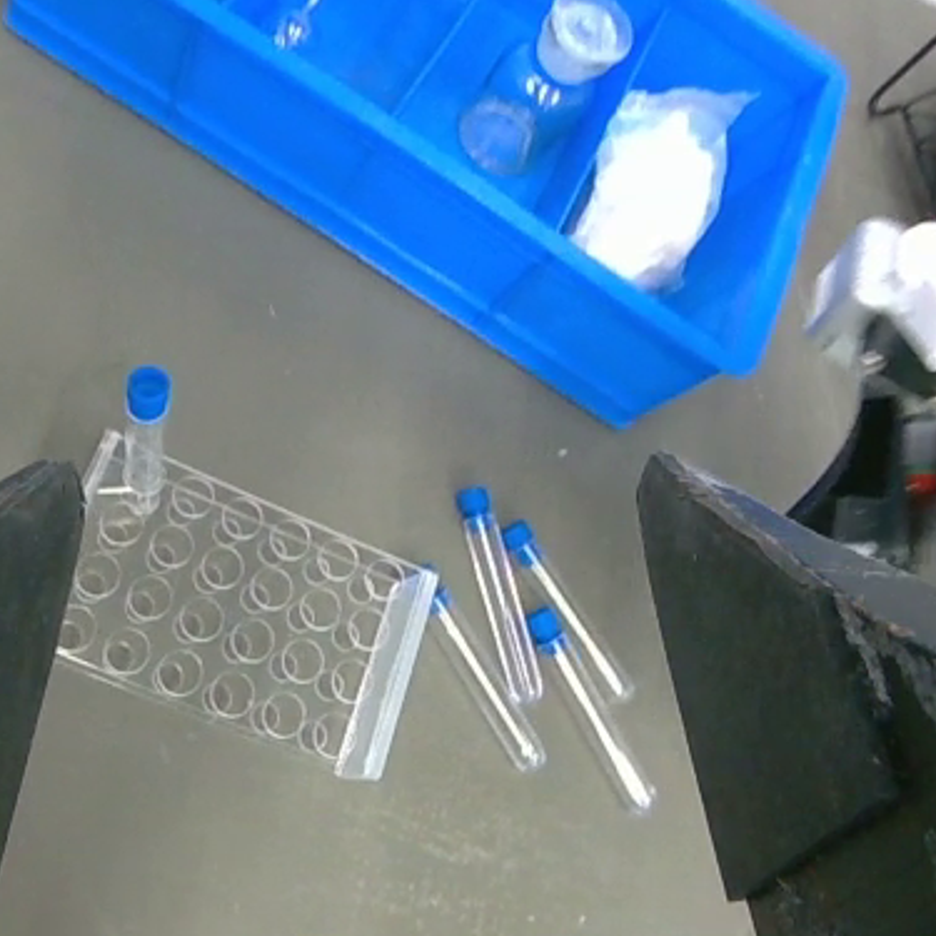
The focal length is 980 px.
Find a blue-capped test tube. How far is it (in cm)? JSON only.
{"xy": [495, 572], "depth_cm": 40.5}
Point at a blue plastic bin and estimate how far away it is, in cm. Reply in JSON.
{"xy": [333, 128], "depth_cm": 38.4}
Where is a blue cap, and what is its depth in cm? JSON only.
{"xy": [146, 385], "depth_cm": 29.6}
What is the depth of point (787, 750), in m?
0.097
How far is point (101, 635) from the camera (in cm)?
34.6
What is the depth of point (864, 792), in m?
0.082
